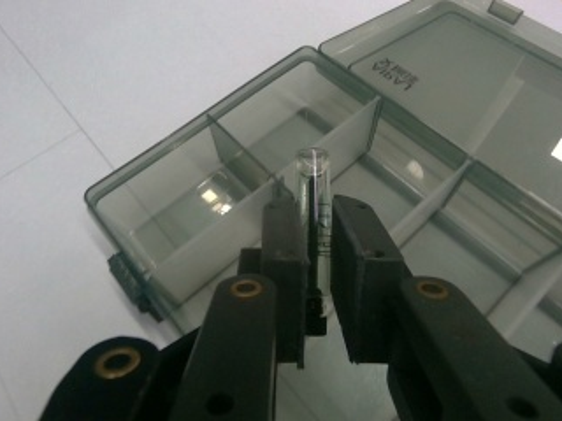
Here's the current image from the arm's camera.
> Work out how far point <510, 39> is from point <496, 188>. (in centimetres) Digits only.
14.8
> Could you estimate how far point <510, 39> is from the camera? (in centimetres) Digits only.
24.4
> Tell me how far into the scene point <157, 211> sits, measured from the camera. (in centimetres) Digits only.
19.7
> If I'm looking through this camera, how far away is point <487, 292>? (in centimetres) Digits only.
17.0
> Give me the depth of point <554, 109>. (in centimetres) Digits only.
21.8
